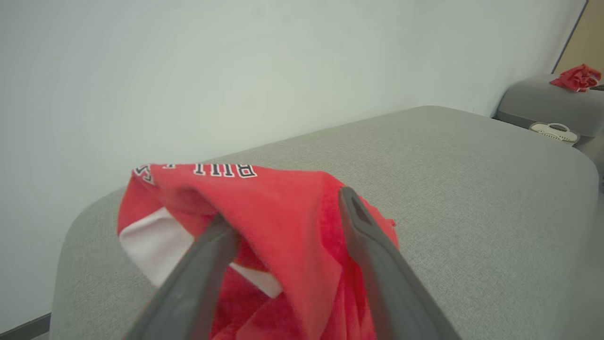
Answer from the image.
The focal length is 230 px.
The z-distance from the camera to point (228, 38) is 39 centimetres.
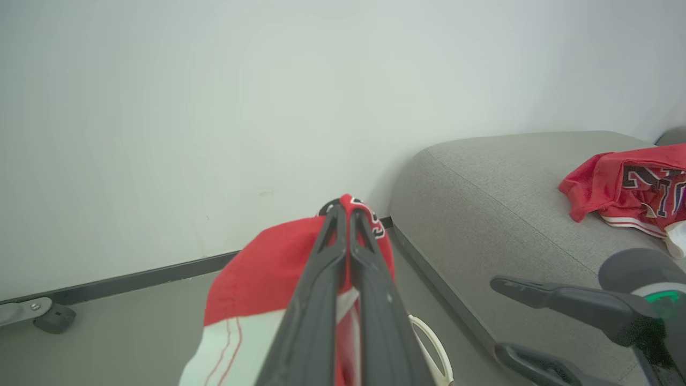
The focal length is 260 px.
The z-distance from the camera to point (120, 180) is 45 centimetres.
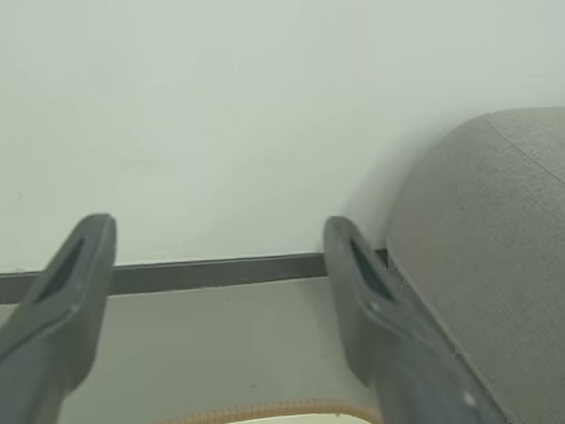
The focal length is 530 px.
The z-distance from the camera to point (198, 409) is 59 centimetres.
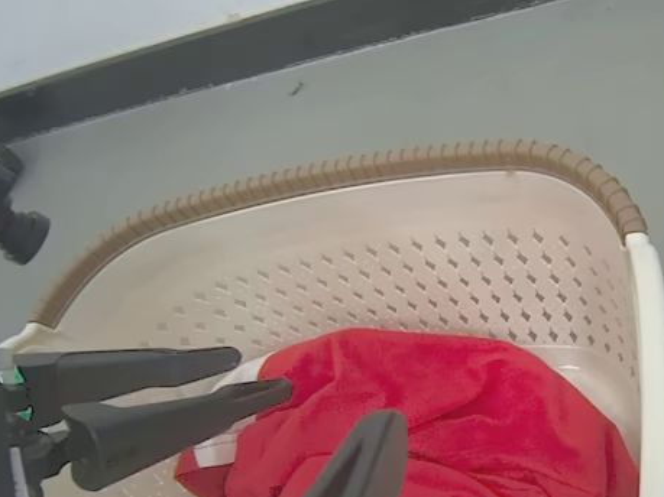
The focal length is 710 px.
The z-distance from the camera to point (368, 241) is 37 centimetres.
